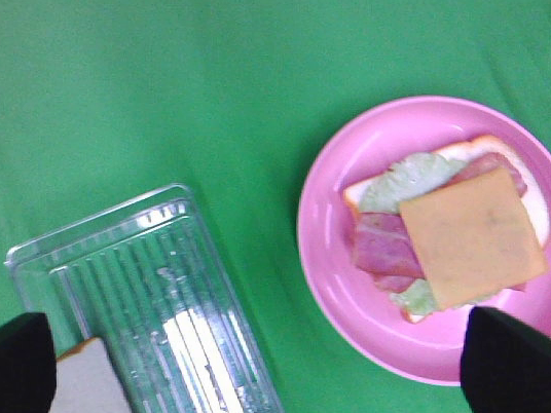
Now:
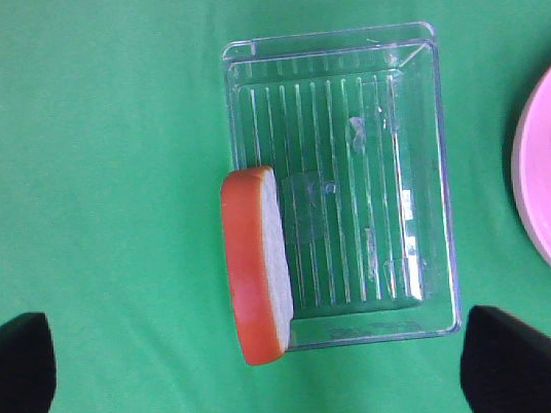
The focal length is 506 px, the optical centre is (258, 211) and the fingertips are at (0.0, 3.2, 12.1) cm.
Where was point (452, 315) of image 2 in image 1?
out of view
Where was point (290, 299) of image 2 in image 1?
out of view
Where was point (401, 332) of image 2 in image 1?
out of view
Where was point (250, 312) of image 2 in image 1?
out of view
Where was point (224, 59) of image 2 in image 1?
[9, 264]
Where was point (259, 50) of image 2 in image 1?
[42, 247]
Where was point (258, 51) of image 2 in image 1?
[41, 249]
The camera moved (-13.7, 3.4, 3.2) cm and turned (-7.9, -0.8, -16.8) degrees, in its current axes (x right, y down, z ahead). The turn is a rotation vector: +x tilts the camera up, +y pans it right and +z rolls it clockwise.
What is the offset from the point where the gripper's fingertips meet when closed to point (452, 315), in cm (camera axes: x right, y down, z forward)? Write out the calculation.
Match in image 1: out of view, so can't triangulate
Depth: about 31.8 cm
Right of the camera = (x - centre x) * depth / focal length = (452 - 258) * 31.8 / 506 = 12.2 cm
Down from the camera = (y - centre y) * depth / focal length = (315 - 211) * 31.8 / 506 = 6.5 cm
From the fingertips = (right, down, depth) - fingertips = (12.2, 6.5, 31.8) - (0.0, 3.2, 12.1) = (12.2, 3.3, 19.7) cm
If I closed now, would that point be between the fingertips? no
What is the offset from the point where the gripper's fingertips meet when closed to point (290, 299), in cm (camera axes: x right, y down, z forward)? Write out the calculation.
Match in image 1: out of view, so can't triangulate
Depth: about 32.8 cm
Right of the camera = (x - centre x) * depth / focal length = (290 - 258) * 32.8 / 506 = 2.1 cm
Down from the camera = (y - centre y) * depth / focal length = (299 - 211) * 32.8 / 506 = 5.7 cm
From the fingertips = (right, down, depth) - fingertips = (2.1, 5.7, 32.8) - (0.0, 3.2, 12.1) = (2.1, 2.5, 20.7) cm
If I closed now, would that point be between the fingertips? no
